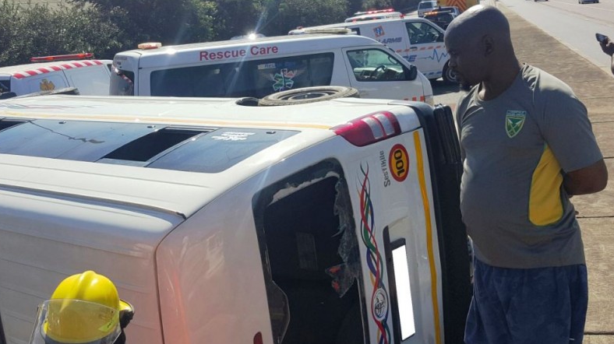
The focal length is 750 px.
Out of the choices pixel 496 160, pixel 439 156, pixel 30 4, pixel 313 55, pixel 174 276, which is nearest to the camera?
pixel 174 276

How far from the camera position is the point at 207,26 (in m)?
33.5

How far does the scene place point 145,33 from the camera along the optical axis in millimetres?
30566

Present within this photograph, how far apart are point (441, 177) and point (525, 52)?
18835 mm

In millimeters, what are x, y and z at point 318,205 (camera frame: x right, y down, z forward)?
(55, 161, 3675)

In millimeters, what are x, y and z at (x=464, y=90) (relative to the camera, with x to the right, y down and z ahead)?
(706, -365, 3380)

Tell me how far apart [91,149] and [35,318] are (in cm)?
83

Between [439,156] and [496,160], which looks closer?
[496,160]

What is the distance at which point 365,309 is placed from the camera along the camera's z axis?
3217mm

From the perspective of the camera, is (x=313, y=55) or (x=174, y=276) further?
(x=313, y=55)

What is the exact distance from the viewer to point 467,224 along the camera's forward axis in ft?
10.4

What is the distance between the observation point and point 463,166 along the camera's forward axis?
12.2 feet

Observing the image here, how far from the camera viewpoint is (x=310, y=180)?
3016mm

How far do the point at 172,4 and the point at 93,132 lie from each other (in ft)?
94.1

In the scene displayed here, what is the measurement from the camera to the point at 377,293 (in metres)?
3.26

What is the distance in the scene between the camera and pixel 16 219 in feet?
10.1

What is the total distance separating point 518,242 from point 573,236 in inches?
8.6

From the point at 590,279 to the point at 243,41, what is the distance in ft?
22.4

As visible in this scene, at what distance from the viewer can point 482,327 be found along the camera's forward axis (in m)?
3.28

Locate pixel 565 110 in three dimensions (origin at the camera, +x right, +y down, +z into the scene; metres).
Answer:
(0.98, -0.23, 2.86)

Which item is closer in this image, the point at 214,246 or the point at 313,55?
the point at 214,246

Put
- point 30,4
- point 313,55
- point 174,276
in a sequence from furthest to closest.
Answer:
point 30,4, point 313,55, point 174,276

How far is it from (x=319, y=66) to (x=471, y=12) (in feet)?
25.7
